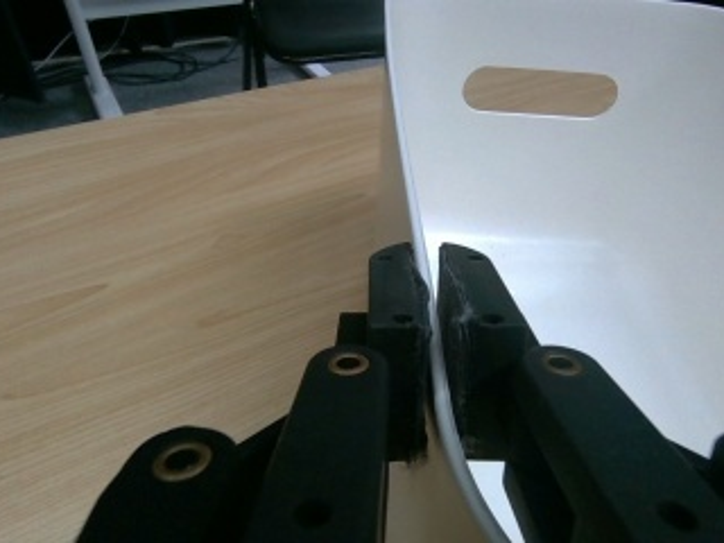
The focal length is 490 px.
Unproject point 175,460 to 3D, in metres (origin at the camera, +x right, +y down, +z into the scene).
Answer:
(-0.022, 0.023, 0.059)

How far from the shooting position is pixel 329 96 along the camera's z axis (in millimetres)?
468

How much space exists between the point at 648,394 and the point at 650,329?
0.042 metres

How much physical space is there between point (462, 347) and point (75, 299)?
0.860ft

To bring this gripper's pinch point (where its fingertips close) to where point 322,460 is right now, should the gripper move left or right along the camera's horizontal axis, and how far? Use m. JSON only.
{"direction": "left", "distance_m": 0.018}

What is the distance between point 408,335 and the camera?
7.7 centimetres

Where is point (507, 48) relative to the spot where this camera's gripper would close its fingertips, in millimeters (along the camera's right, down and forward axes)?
(58, -118, 127)

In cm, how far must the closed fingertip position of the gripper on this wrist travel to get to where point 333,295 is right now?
17.4

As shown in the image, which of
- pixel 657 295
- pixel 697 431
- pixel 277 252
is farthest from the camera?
pixel 277 252

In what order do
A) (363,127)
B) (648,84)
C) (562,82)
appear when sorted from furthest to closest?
(562,82)
(363,127)
(648,84)

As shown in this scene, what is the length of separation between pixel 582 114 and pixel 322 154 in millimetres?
268

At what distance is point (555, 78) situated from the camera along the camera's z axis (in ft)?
1.754

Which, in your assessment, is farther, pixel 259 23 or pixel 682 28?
pixel 259 23

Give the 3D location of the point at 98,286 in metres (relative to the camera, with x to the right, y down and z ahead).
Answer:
(-0.149, 0.008, 0.282)

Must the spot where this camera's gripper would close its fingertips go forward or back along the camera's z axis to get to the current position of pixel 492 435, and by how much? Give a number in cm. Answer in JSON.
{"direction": "back", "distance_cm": 3.4}

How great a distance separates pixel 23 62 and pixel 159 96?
0.434 meters

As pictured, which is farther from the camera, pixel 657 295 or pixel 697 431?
pixel 657 295

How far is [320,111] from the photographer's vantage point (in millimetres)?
445

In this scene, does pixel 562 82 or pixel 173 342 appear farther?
pixel 562 82

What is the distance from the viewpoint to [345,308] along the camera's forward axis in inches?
10.94

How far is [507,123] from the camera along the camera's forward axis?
256mm

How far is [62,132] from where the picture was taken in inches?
15.64

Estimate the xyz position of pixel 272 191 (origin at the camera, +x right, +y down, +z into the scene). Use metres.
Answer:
(-0.064, -0.057, 0.355)

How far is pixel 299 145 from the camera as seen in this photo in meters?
0.401

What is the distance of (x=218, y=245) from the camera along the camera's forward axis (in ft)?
1.018

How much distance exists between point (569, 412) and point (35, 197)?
1.230 ft

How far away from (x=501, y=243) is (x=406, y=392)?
0.231 m
